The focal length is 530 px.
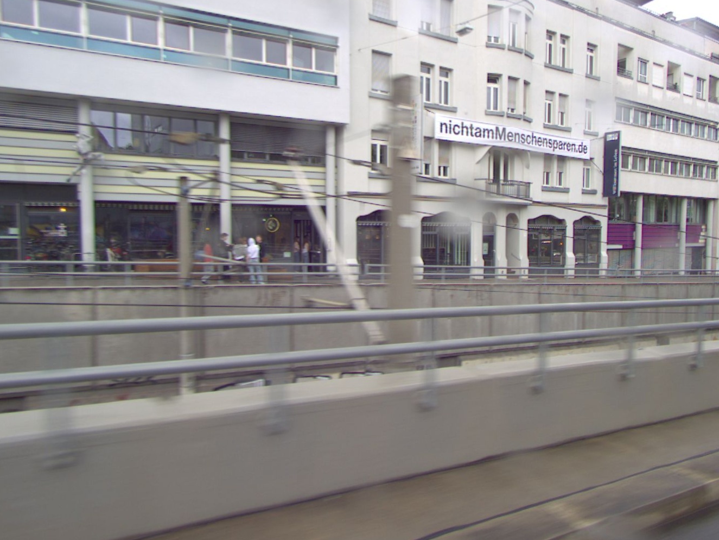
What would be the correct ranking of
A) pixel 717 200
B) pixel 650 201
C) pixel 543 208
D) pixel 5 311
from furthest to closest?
1. pixel 717 200
2. pixel 650 201
3. pixel 543 208
4. pixel 5 311

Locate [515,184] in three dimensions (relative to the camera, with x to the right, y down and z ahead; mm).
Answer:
(8895, -4669, 30282)

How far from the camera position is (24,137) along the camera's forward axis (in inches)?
739

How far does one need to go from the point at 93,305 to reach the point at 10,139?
12318 millimetres

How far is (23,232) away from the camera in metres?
19.7

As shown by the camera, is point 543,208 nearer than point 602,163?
Yes

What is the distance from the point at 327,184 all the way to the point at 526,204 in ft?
43.6

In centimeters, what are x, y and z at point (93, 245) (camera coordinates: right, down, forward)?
(-1027, -90, 2075)

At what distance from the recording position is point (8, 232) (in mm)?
19593

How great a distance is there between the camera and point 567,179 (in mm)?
32968

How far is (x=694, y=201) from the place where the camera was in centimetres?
4492

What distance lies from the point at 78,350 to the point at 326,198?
599 inches

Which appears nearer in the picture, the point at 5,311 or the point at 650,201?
the point at 5,311

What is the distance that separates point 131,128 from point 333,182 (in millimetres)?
9508

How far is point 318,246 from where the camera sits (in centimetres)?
2425

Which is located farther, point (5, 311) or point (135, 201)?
point (135, 201)

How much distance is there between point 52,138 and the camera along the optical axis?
1919 cm

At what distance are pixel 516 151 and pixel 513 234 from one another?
4556 millimetres

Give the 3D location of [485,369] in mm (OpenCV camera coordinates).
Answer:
(3515, 2654, 14806)

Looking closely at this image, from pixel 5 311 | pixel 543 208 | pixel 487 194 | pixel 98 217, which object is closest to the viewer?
pixel 5 311

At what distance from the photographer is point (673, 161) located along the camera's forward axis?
4011 cm

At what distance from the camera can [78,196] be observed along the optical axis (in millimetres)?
20468

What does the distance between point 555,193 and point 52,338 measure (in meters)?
29.4
